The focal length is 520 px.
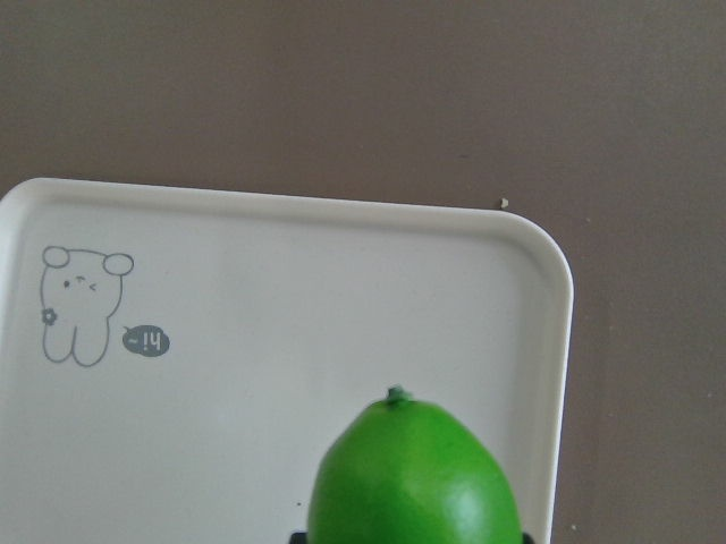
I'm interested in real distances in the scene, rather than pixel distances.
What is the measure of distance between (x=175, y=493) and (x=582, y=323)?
211mm

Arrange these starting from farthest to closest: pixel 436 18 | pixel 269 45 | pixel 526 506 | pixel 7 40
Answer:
pixel 7 40, pixel 269 45, pixel 436 18, pixel 526 506

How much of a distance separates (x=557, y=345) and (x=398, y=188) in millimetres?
100

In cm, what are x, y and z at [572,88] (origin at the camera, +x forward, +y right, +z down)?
(23.4, 9.3, -8.1)

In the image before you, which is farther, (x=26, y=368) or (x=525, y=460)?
(x=26, y=368)

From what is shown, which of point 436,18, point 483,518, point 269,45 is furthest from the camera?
point 269,45

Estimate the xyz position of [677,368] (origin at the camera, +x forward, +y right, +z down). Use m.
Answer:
(0.214, 0.128, 0.040)

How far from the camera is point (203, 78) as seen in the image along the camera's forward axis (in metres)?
0.281

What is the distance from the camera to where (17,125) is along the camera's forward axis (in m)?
0.309

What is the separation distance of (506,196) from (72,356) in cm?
24.1

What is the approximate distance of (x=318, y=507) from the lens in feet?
0.438

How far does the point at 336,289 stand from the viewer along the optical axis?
25.0cm

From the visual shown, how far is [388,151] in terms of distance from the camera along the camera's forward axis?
252 millimetres

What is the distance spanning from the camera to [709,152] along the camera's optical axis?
0.716 feet

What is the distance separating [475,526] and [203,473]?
180mm

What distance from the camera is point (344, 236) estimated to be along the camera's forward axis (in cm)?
25.2

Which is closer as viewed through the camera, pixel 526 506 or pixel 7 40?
pixel 526 506

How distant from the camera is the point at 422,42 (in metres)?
0.253

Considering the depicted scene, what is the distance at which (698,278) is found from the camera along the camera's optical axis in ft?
0.706

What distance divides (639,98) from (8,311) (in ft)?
1.122

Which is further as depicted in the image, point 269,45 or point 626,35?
point 269,45

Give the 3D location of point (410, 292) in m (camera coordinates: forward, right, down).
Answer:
(0.241, 0.021, 0.010)

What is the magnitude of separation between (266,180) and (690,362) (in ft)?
0.681
